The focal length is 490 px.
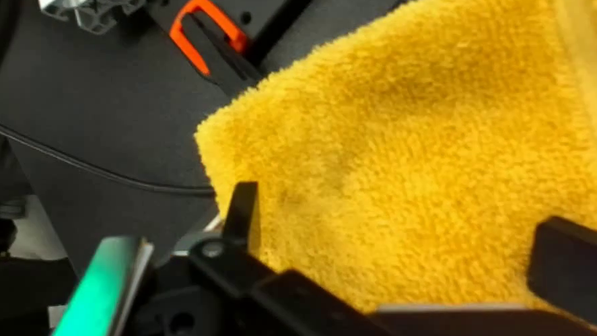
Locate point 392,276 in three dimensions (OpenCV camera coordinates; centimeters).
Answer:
(3.0, 3.5, 15.9)

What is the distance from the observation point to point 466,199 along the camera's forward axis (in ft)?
0.494

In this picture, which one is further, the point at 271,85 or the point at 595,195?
the point at 271,85

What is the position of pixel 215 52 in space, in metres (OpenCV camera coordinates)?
(-0.040, -0.056, 0.237)

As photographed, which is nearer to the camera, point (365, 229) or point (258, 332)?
point (258, 332)

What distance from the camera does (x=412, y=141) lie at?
0.506 feet

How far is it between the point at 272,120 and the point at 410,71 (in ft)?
0.154

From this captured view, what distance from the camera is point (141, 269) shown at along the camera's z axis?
10.8 centimetres

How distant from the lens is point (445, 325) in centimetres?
9.3

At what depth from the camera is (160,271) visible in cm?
11.8

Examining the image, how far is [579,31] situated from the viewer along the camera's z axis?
0.129 m

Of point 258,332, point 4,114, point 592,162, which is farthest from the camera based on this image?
point 4,114

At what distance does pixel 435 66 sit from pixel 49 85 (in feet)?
0.898

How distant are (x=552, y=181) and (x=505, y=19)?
0.048 meters

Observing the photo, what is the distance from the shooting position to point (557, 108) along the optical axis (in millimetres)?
138

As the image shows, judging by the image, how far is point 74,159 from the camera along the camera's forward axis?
0.982 feet

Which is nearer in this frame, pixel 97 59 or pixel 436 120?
pixel 436 120

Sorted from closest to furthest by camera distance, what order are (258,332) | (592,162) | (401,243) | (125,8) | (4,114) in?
1. (258,332)
2. (592,162)
3. (401,243)
4. (125,8)
5. (4,114)

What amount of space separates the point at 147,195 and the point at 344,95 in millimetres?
163

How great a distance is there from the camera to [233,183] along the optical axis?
169 mm

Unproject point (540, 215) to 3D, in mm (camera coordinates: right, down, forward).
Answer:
(74, 15, 149)

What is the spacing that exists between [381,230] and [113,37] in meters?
0.224

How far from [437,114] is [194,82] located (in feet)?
0.522
